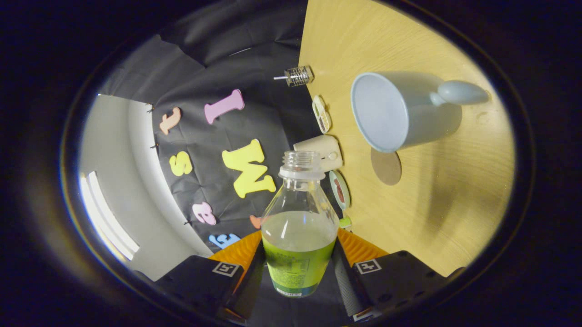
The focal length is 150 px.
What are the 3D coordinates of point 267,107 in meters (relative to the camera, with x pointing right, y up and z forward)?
(-0.154, 0.369, 0.726)

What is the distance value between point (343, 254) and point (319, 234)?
28mm

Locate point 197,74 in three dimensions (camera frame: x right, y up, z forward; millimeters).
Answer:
(-683, 732, 622)

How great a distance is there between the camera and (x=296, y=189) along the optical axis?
4.05 inches

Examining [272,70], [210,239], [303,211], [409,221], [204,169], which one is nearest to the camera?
[303,211]

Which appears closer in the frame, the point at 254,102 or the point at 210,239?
the point at 254,102

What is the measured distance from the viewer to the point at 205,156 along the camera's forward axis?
0.824m

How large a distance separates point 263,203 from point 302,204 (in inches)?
34.42

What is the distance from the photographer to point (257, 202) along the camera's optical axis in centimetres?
91.2

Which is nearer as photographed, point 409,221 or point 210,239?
point 409,221

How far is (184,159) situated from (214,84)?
0.614 metres

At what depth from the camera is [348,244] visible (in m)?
0.098

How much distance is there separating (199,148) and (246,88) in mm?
527

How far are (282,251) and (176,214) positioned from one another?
4.876ft

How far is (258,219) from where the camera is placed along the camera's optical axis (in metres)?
0.957

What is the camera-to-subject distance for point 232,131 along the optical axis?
77.8 cm

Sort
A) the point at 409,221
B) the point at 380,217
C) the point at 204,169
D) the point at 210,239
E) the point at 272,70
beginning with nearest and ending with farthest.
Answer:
the point at 409,221 < the point at 380,217 < the point at 272,70 < the point at 204,169 < the point at 210,239

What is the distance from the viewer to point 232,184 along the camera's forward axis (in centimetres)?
87.7

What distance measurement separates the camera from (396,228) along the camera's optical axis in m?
0.285

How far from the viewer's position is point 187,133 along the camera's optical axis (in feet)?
2.538

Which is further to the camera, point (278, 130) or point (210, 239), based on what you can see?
point (210, 239)

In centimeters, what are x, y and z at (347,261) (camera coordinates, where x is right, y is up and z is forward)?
(3.6, -7.5, 7.5)

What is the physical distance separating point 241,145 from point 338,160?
56.3 centimetres
